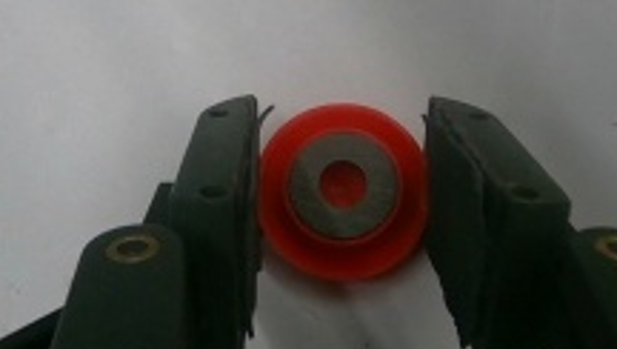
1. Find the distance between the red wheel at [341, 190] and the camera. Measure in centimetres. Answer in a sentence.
The red wheel at [341, 190] has a depth from the camera of 9.0 cm.
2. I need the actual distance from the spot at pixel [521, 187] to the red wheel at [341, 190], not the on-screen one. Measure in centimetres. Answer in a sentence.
The 3D distance between the spot at pixel [521, 187] and the red wheel at [341, 190] comes to 2.7 cm.
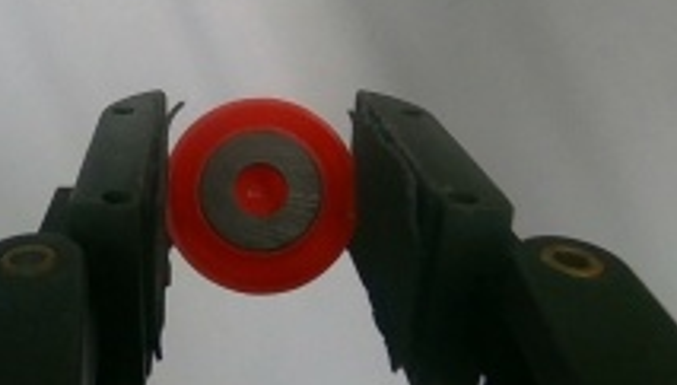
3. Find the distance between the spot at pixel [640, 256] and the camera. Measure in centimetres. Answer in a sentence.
The spot at pixel [640, 256] has a depth from the camera of 27.4 cm.
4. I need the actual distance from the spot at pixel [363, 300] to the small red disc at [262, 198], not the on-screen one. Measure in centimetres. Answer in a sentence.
The 3D distance between the spot at pixel [363, 300] and the small red disc at [262, 198] comes to 17.5 cm.
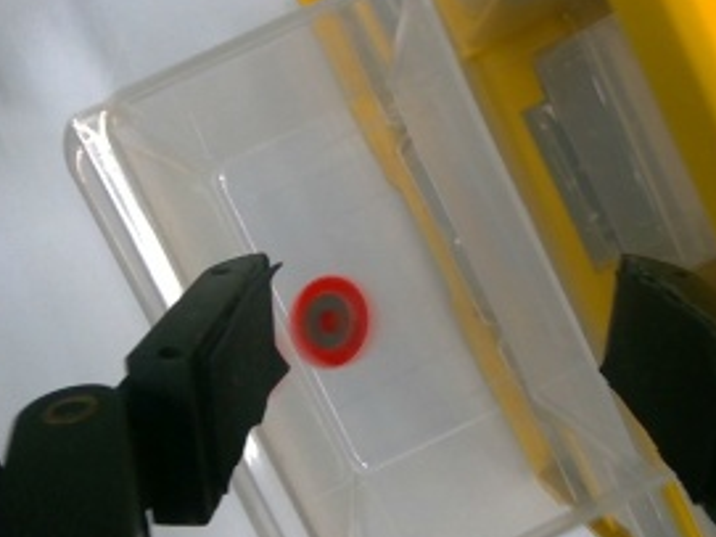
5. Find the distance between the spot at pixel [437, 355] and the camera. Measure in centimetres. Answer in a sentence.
The spot at pixel [437, 355] has a depth from the camera of 40.9 cm.
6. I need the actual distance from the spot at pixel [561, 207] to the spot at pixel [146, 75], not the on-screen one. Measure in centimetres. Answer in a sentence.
The 3D distance between the spot at pixel [561, 207] and the spot at pixel [146, 75] comes to 30.9 cm.
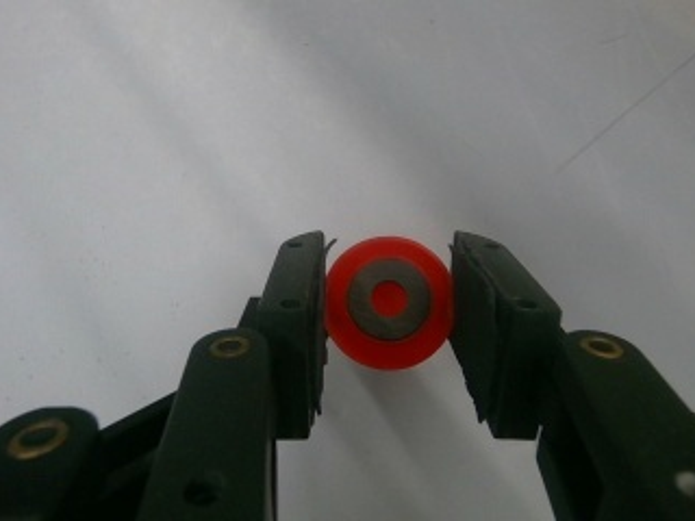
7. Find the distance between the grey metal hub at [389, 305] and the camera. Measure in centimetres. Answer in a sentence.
The grey metal hub at [389, 305] has a depth from the camera of 9.3 cm.
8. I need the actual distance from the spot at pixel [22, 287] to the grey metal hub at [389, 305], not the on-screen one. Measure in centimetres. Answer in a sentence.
The 3D distance between the spot at pixel [22, 287] and the grey metal hub at [389, 305] comes to 11.4 cm.
